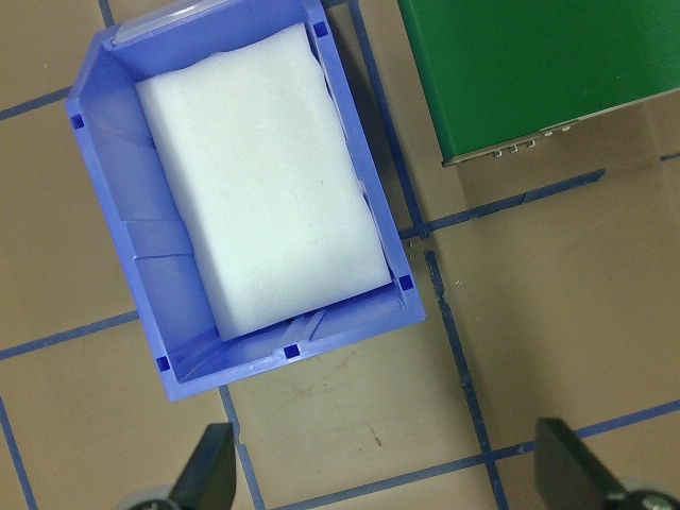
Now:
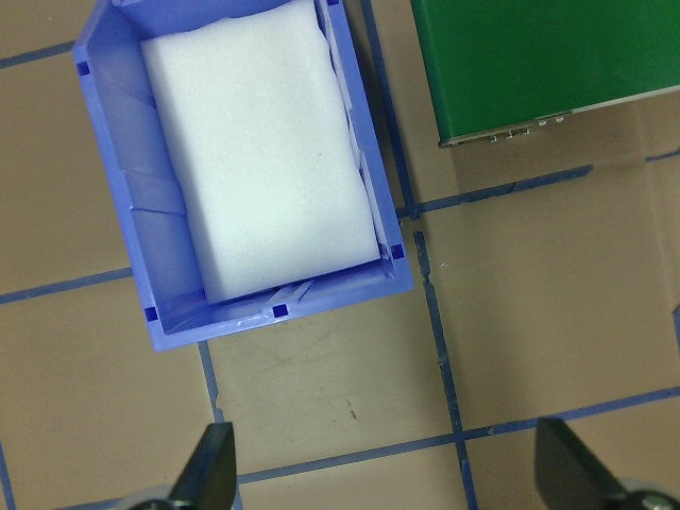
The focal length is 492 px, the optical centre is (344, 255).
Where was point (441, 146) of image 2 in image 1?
[445, 165]
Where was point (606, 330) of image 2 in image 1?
[633, 338]
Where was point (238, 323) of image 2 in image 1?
[250, 367]
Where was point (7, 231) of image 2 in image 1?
[20, 280]
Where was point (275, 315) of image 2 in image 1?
[287, 356]
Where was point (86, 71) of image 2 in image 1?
[80, 124]
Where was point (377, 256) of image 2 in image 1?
[389, 280]
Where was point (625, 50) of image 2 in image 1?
[629, 51]
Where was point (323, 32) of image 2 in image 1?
[317, 58]
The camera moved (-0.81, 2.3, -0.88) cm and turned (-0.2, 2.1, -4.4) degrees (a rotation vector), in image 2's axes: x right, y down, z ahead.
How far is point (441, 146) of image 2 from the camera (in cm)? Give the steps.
Same point in image 1: (445, 165)
Lens distortion: small
With the camera's turn undone = (445, 165) rotated by (0.2, -2.1, 4.4) degrees = (433, 171)
Parallax in y = 171 - 146 = 25 px
Pixels from centre = 171 - 255 = -84 px
Depth = (focal length × move down - pixels from centre × move ahead) / parallax = (492 × 2.3 - (-84) × (-0.88)) / 25 = (1131.6 - 73.92) / 25 = 1057.68 / 25 = 42.3 cm
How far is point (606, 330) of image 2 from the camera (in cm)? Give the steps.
Same point in image 1: (633, 338)
Lens distortion: small
With the camera's turn undone = (633, 338) rotated by (0.2, -2.1, 4.4) degrees = (602, 355)
Parallax in y = 355 - 330 = 25 px
Pixels from centre = 355 - 255 = 100 px
Depth = (focal length × move down - pixels from centre × move ahead) / parallax = (492 × 2.3 - 100 × (-0.88)) / 25 = (1131.6 - (-88)) / 25 = 1219.6 / 25 = 48.8 cm
